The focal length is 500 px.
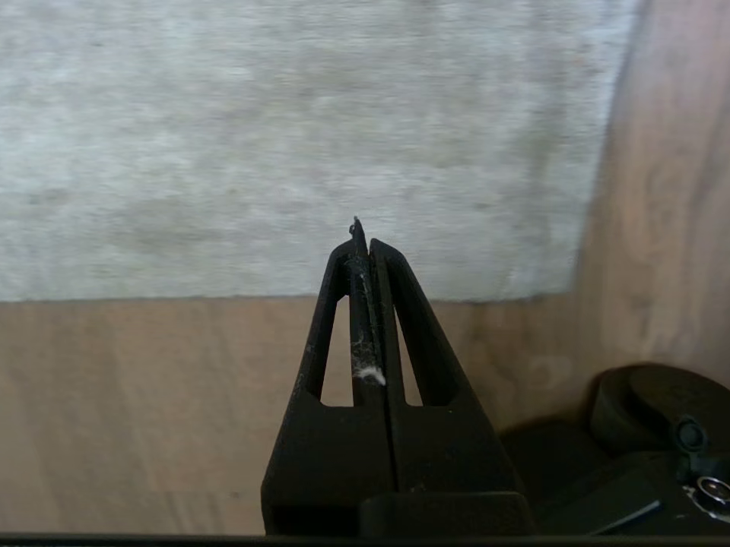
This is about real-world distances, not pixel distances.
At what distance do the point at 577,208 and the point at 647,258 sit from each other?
4.00 inches

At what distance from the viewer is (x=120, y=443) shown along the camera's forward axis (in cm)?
52.8

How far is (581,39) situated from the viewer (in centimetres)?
41.6

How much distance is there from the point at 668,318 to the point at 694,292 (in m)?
0.036

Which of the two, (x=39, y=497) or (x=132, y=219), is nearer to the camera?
(x=132, y=219)

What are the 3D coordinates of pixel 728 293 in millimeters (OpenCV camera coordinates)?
(376, 21, 534)

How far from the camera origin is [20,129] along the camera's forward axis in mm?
394

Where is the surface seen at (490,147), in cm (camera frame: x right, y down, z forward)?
(10.8, -11.0, 44.2)

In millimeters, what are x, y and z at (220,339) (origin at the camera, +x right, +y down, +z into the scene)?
(-150, 68, 491)

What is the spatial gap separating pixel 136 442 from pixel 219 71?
0.409 m

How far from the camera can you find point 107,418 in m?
0.512

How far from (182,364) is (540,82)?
432 mm

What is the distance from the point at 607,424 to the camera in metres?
0.502

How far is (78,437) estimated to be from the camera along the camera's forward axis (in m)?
0.518

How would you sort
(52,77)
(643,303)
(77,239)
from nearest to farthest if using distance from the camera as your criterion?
(52,77)
(77,239)
(643,303)

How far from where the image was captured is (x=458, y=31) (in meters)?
0.403

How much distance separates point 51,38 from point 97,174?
0.112m

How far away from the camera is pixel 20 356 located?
0.474m

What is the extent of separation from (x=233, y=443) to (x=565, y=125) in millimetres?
471

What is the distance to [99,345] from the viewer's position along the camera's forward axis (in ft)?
1.564

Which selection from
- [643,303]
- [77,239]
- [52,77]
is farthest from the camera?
[643,303]

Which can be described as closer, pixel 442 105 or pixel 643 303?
pixel 442 105
